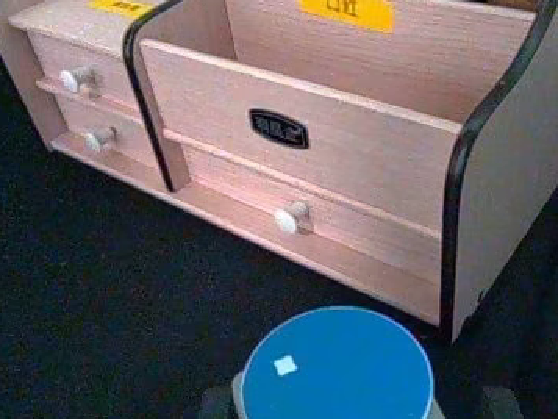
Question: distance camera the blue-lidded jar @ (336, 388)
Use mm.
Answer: around 166 millimeters

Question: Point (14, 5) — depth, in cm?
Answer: around 34.6 centimeters

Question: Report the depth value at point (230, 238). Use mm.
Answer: around 308 millimeters

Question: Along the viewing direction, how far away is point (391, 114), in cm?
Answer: around 20.7 centimeters

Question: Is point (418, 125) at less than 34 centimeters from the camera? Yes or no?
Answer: yes

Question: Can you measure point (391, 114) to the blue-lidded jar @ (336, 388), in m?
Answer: around 0.093 meters

